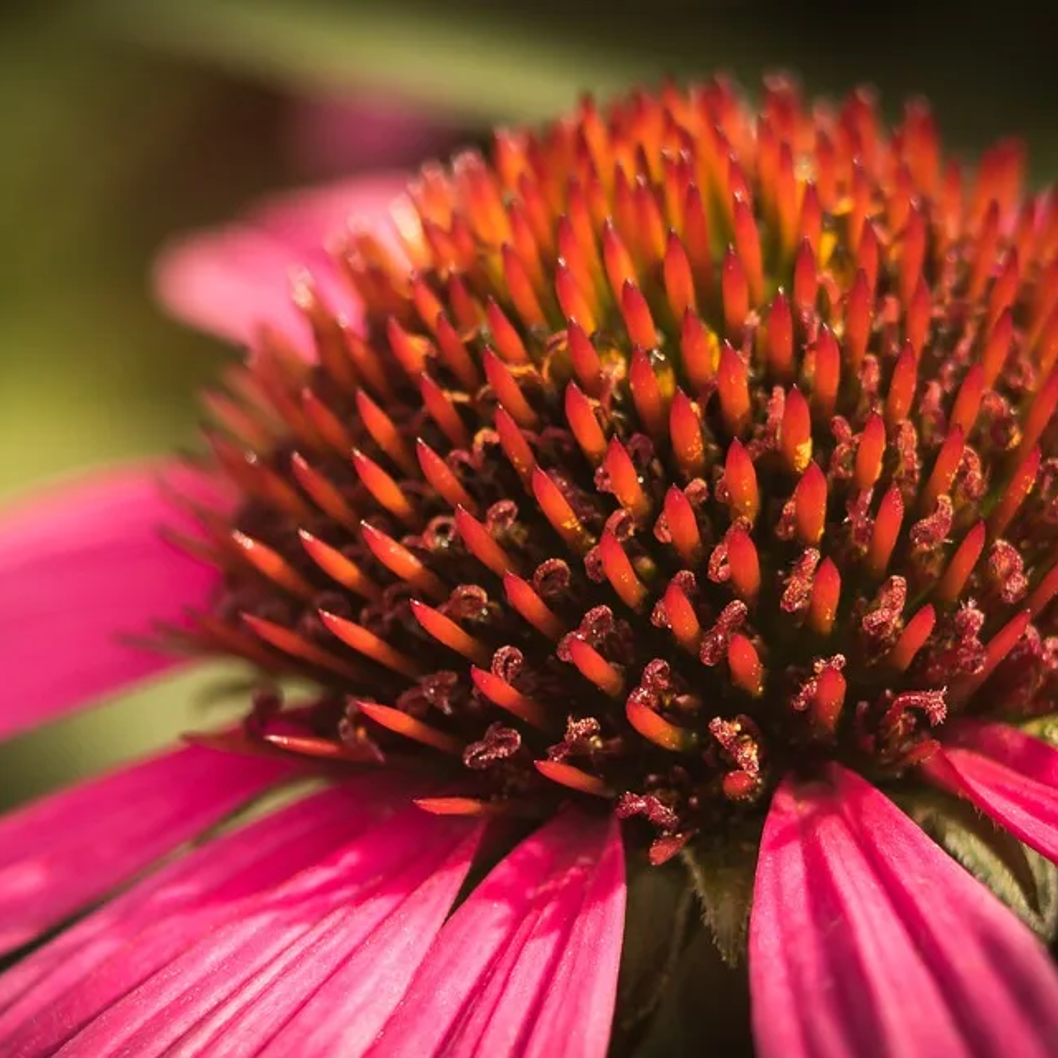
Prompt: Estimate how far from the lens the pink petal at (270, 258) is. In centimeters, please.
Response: 8.8

